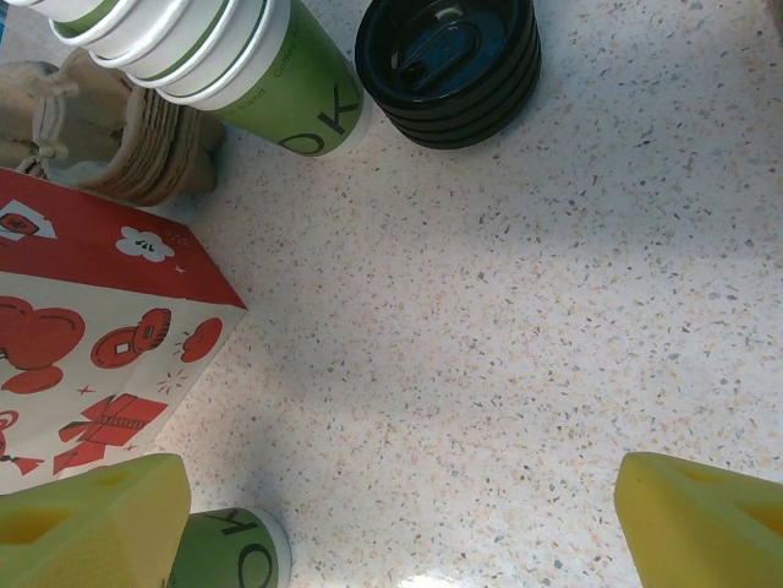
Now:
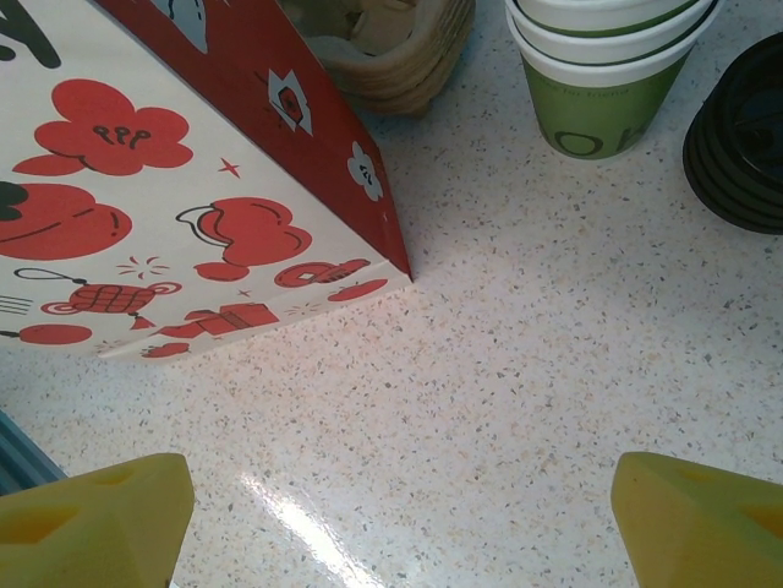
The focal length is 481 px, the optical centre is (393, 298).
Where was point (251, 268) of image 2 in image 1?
[58, 365]
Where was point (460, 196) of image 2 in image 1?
[260, 230]
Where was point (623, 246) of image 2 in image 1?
[387, 210]
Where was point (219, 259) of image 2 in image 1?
[15, 370]
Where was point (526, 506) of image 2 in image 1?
[384, 481]
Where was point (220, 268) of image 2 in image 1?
[29, 378]
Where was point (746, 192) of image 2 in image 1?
[416, 120]
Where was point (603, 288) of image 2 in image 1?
[383, 254]
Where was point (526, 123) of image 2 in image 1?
hidden
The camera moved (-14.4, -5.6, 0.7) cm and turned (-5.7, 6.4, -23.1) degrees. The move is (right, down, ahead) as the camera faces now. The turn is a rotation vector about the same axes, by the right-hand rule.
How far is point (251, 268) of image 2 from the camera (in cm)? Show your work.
In image 1: (58, 365)
Lens distortion: small
With the camera's turn undone = (58, 365) rotated by (5.7, -6.4, 23.1) degrees = (-19, 161)
Disparity in x = -19 - 251 = -270 px
Pixels from centre = -19 - 393 = -412 px
Depth = (focal length * move right - pixels from centre * move ahead) / disparity = (481 * (-14.4) - (-412) * 0.7) / (-270) = (-6926.4 - (-288.4)) / (-270) = -6638 / (-270) = 24.6 cm
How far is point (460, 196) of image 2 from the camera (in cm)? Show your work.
In image 1: (260, 230)
Lens distortion: small
With the camera's turn undone = (260, 230) rotated by (5.7, -6.4, 23.1) degrees = (248, 117)
Disparity in x = 248 - 460 = -212 px
Pixels from centre = 248 - 393 = -145 px
Depth = (focal length * move right - pixels from centre * move ahead) / disparity = (481 * (-14.4) - (-145) * 0.7) / (-212) = (-6926.4 - (-101.5)) / (-212) = -6824.9 / (-212) = 32.2 cm
